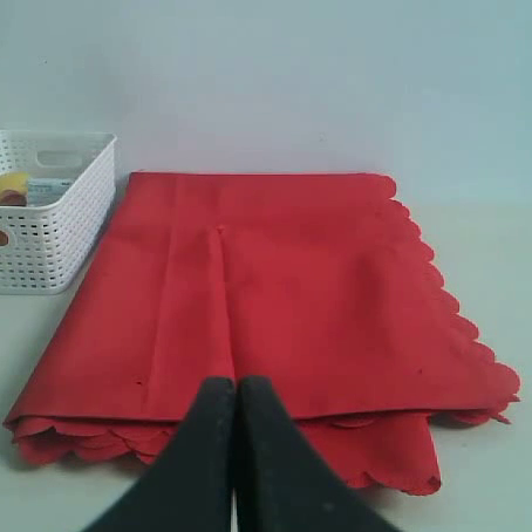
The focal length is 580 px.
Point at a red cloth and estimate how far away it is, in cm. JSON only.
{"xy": [300, 281], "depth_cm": 51.6}
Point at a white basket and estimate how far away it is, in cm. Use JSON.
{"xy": [50, 237], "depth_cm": 49.4}
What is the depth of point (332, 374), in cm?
40.5
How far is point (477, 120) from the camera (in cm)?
64.2
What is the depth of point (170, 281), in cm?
51.4
